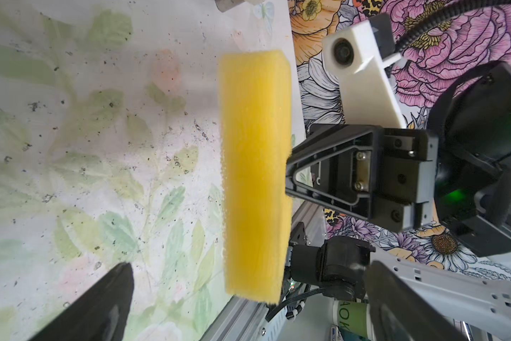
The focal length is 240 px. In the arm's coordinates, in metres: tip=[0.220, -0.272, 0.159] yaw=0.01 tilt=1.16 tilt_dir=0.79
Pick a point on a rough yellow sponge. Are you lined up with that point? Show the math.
Rough yellow sponge: at (250, 216)
Spot straight below the gripper: (67, 246)
Error right in the image ≈ 0.026 m
Error up in the image ≈ 0.021 m
Image right, in the arm's axes = (cos(yaw), sin(yaw)) = (cos(0.01), sin(0.01)) = (1.000, 0.010)
Image up, in the arm's axes = (-sin(yaw), cos(yaw)) = (-0.010, 1.000)
Move = error right * image right + error up * image up = 0.026 * (1.000, 0.010) + 0.021 * (-0.010, 1.000) = (0.026, 0.021) m
Goal = tip + move = (0.220, -0.272) + (0.026, 0.021) = (0.246, -0.251) m
Length of the move = sqrt(0.026^2 + 0.021^2) = 0.033 m
Lined up (within 0.02 m)? 0.033 >= 0.02, so no
